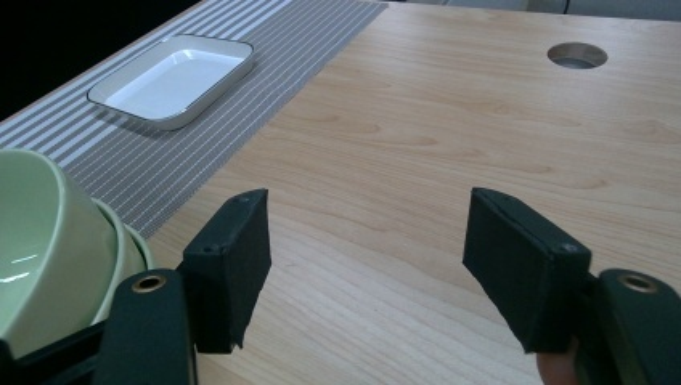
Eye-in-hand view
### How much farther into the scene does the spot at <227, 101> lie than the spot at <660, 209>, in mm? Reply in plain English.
147 millimeters more distance.

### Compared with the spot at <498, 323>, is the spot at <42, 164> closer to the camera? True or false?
true

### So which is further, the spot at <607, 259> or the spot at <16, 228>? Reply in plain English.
The spot at <607, 259> is further.

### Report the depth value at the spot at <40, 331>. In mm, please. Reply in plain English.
It's 96 millimeters away.

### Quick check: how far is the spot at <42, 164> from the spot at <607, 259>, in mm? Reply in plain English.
They're about 289 millimeters apart.

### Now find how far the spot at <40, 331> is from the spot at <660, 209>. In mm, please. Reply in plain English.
About 307 millimeters apart.

